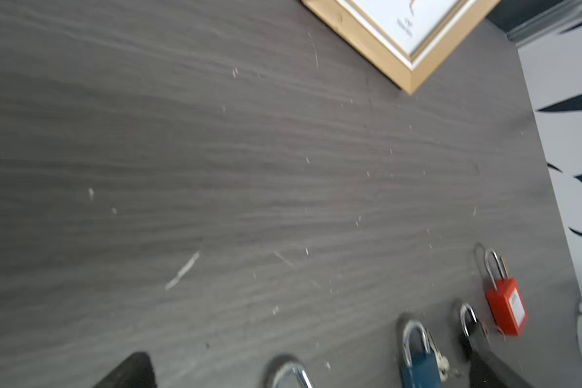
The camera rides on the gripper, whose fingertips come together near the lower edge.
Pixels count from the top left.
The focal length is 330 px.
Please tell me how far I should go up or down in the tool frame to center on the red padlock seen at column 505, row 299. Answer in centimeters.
down 17.0 centimeters
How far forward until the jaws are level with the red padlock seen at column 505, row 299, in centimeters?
19.7 centimeters
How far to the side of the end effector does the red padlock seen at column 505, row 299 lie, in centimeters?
right 21.5 centimeters
